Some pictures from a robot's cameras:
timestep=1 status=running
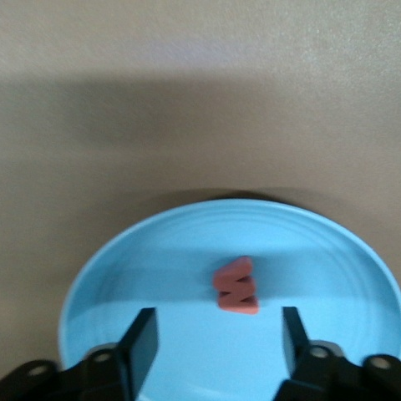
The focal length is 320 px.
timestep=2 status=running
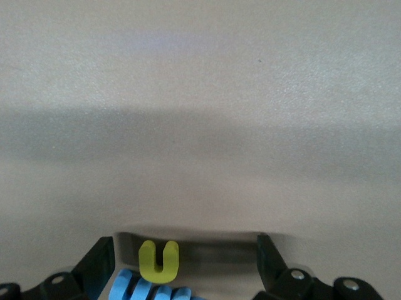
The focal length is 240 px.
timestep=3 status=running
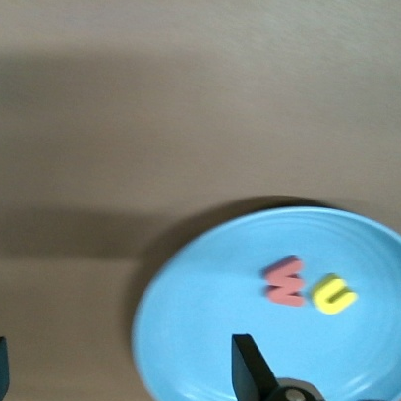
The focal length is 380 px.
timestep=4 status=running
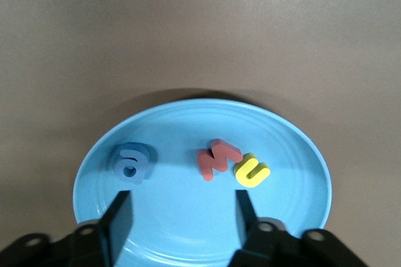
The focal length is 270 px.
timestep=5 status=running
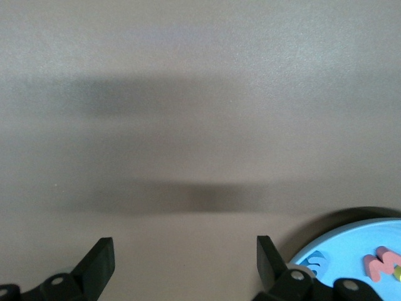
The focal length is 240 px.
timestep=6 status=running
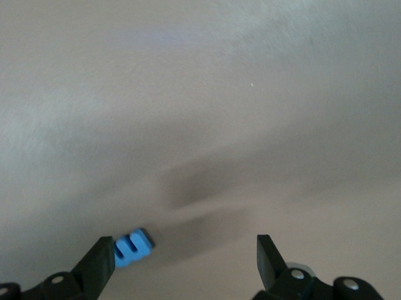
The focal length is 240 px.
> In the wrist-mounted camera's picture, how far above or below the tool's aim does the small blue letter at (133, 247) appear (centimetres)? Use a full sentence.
The tool-frame vertical offset from the gripper line to the small blue letter at (133, 247) comes out to 3.0cm down.
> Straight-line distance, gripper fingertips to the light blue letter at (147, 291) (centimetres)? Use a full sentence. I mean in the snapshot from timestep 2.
Measured from the fingertips, the light blue letter at (147, 291) is 3.8cm away.
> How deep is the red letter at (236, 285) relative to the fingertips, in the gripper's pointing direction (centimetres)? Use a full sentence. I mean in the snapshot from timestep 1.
Counting only the direction the gripper points, the red letter at (236, 285) is ahead of the jaw tips by 2.1cm.
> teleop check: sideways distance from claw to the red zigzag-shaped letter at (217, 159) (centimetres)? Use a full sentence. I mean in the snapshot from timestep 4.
Lining my fingers up with the red zigzag-shaped letter at (217, 159) takes a sideways move of 2.3cm to the right.
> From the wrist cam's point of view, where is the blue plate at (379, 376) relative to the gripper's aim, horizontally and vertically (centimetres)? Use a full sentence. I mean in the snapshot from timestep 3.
For a straight-on approach to the blue plate at (379, 376), shift the end effector 17.9cm to the right and 7.6cm down.
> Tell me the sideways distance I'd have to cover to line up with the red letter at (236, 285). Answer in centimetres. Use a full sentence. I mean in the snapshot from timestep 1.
The lateral offset of the red letter at (236, 285) from the gripper fingertips is 0.9cm to the right.
